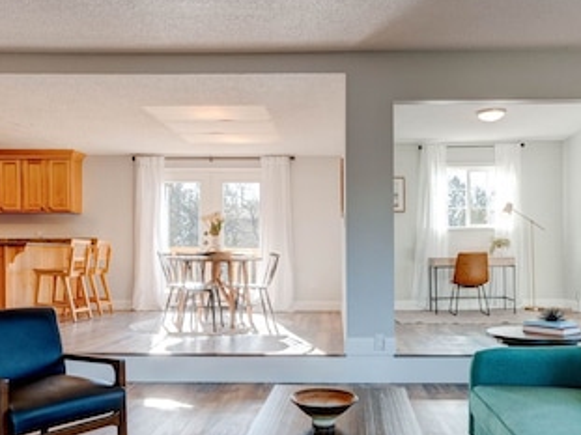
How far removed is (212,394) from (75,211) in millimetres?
5229

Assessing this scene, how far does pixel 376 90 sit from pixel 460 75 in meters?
0.70

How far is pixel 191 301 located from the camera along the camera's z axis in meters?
7.88

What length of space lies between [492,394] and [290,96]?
366cm

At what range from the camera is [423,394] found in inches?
157

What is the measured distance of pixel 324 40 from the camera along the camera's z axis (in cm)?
438

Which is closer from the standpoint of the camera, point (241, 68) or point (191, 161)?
point (241, 68)

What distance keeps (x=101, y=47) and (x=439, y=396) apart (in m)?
3.77

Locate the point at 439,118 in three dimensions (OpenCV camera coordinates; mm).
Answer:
(1786, -1160, 6516)

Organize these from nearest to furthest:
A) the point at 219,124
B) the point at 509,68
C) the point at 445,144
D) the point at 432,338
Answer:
the point at 509,68, the point at 432,338, the point at 219,124, the point at 445,144

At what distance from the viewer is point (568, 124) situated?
6.94 metres

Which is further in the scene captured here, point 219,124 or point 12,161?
point 12,161

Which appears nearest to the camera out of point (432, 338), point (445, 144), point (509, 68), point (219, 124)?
point (509, 68)

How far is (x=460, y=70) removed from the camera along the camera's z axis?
4542 mm

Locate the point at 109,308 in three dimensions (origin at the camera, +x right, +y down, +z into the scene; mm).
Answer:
(-2579, 1344, 8282)

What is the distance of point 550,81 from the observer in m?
4.48

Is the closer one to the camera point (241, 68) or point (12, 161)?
point (241, 68)

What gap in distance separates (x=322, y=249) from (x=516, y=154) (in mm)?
3205

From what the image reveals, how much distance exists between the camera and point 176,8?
387 cm

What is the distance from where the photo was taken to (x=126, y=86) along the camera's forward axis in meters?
5.18

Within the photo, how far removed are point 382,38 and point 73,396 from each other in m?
3.25

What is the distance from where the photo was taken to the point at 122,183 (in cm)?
881

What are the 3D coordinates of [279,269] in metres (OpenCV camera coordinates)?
(-0.13, 0.80, 8.34)
